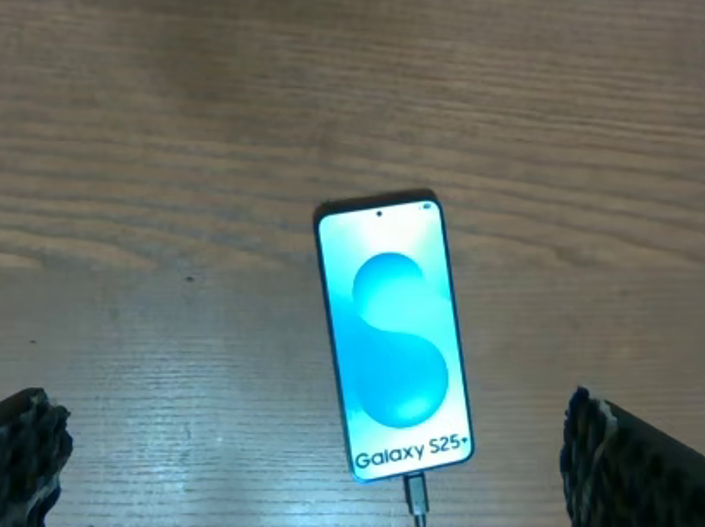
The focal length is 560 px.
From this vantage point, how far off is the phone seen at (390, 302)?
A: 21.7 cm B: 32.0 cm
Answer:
B: 32.0 cm
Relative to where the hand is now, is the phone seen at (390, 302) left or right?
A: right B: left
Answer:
A: right
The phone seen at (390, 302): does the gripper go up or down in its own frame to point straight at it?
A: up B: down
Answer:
B: down
